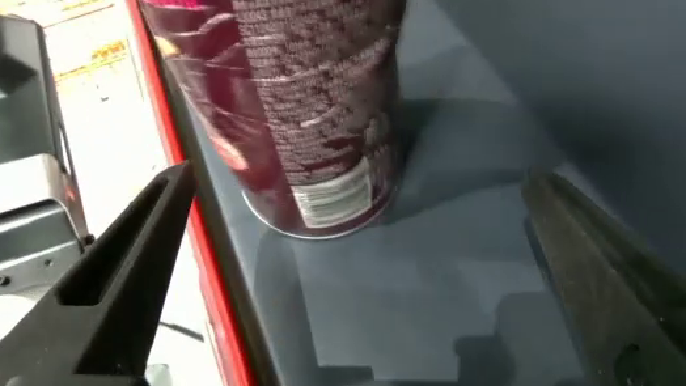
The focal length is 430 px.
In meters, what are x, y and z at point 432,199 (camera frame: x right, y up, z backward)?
(0.039, -0.003, -0.188)

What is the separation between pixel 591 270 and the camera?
92 mm

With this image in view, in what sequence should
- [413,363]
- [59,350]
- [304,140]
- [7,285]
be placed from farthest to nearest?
[7,285] → [413,363] → [304,140] → [59,350]

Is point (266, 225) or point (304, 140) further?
point (266, 225)

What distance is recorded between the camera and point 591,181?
18.9 centimetres

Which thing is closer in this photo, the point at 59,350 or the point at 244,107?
the point at 59,350

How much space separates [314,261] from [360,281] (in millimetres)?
21

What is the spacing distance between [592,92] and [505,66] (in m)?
0.04

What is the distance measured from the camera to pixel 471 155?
19.9cm

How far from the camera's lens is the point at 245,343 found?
16.3cm

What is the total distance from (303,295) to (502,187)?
98 mm

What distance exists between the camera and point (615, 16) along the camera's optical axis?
23.3cm

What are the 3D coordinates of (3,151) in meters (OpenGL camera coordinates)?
(-0.292, 0.036, -0.356)

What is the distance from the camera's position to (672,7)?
232mm

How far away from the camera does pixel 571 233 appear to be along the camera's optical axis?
0.323ft

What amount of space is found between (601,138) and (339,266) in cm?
13.5

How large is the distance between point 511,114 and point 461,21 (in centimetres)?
6.7

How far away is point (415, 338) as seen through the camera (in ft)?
0.53

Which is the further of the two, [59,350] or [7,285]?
[7,285]

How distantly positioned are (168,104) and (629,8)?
0.825 feet

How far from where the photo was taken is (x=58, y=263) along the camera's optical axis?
0.33 m

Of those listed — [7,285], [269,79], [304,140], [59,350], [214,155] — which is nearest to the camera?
[59,350]

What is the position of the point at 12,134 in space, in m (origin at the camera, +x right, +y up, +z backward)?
(-0.292, 0.052, -0.366)
